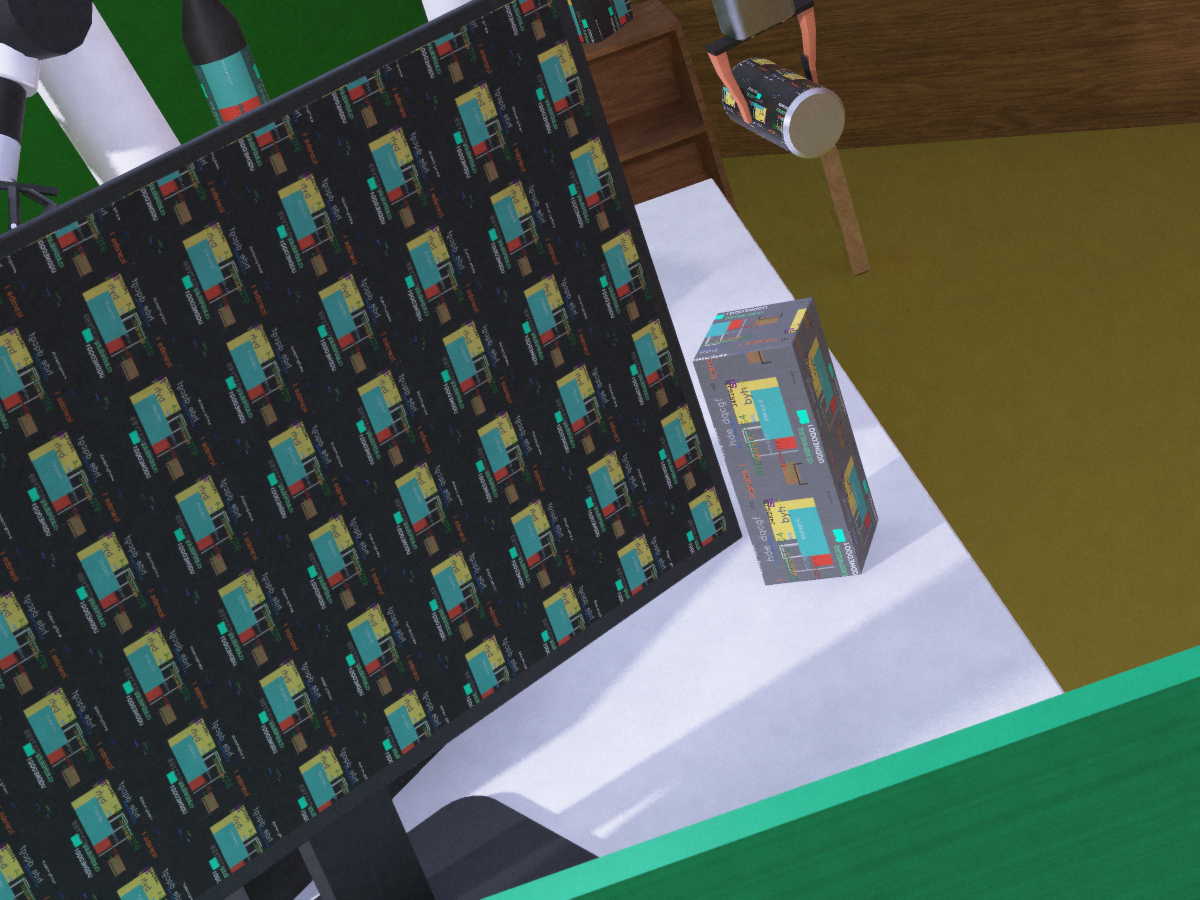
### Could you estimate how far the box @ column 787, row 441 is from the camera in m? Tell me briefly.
The box @ column 787, row 441 sits 1.41m from the camera.

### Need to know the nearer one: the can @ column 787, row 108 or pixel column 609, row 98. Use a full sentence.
Between the can @ column 787, row 108 and pixel column 609, row 98, the one closer to the camera is the can @ column 787, row 108.

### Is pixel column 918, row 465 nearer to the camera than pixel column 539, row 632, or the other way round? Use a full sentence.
Between pixel column 539, row 632 and pixel column 918, row 465, the one that comes first in depth is pixel column 539, row 632.

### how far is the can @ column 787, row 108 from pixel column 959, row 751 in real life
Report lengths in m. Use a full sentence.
The can @ column 787, row 108 lies at a distance from pixel column 959, row 751 of about 1.14m.

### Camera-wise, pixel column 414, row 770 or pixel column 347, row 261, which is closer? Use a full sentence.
For pixel column 414, row 770 versus pixel column 347, row 261, closer to the camera is pixel column 347, row 261.

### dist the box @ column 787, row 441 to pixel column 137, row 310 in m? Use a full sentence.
From the box @ column 787, row 441 to pixel column 137, row 310 it is 0.51m.

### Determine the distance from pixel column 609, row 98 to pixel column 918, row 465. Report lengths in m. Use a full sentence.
Going straight from pixel column 609, row 98 to pixel column 918, row 465 covers 0.69m.

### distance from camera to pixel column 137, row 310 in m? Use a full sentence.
The distance between the lens and pixel column 137, row 310 is 1.06m.

